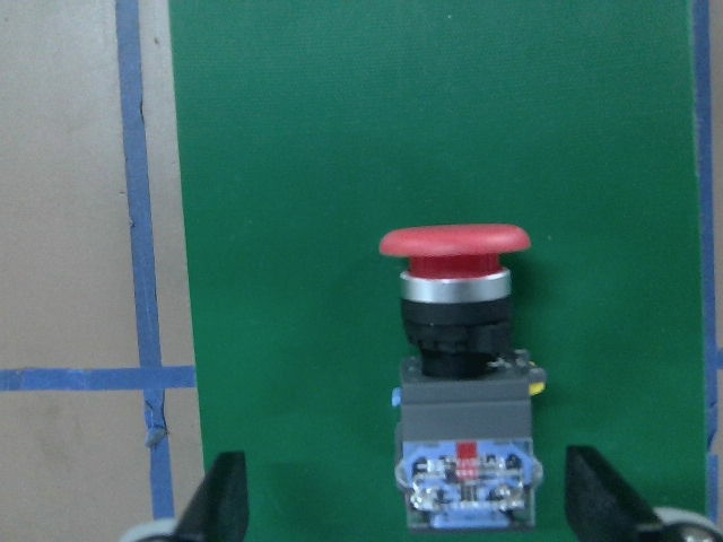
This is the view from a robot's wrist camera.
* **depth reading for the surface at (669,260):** 15.2 cm.
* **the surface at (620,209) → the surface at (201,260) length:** 12.5 cm.
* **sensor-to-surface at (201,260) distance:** 15.9 cm.
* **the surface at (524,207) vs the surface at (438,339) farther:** The surface at (524,207).
